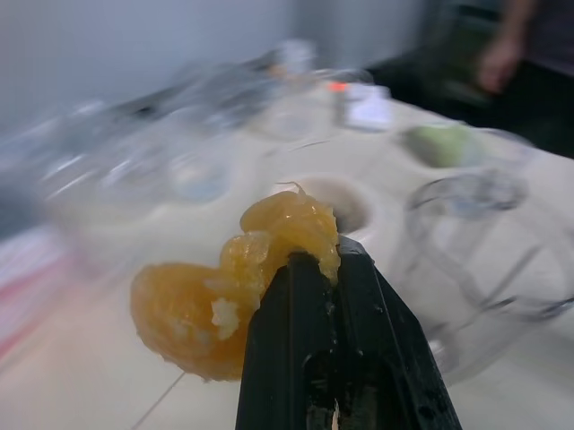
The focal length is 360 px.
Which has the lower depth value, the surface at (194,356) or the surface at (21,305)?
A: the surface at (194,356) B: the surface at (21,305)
A
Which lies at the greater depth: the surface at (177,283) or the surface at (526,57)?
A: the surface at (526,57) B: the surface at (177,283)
A
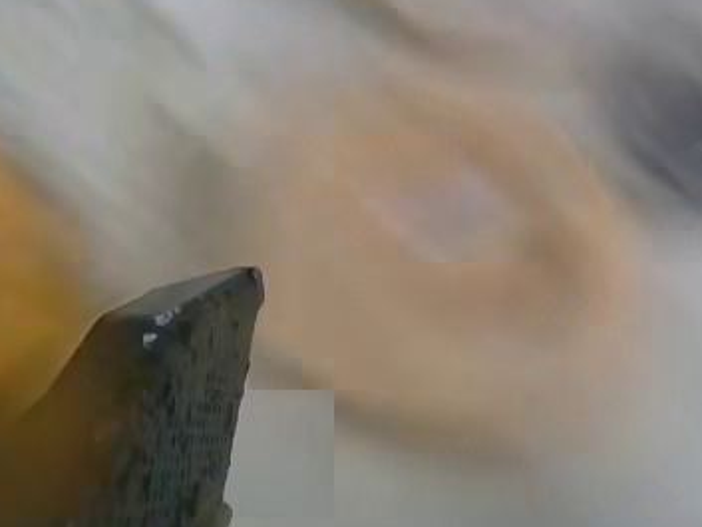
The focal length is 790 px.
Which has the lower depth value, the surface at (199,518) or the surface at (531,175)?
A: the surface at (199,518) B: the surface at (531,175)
A
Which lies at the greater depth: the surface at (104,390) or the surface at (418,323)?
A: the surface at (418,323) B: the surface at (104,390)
A
